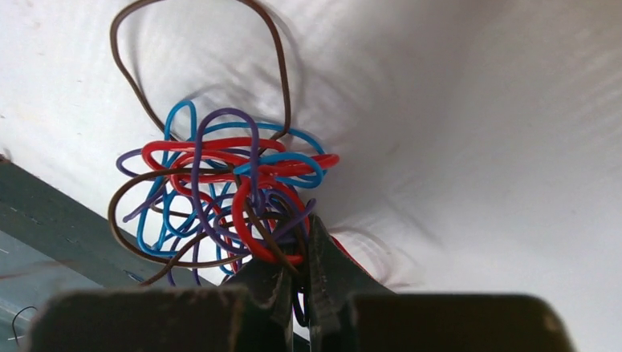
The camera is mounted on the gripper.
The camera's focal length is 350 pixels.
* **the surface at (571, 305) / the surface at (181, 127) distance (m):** 0.172
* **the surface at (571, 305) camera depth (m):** 0.140
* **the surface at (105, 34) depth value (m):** 0.112
